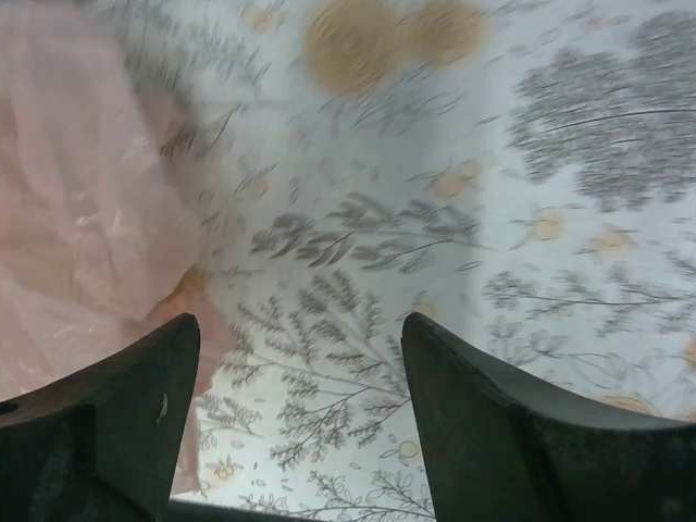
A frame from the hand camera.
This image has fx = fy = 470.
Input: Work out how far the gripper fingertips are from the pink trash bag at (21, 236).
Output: 0.170 m.
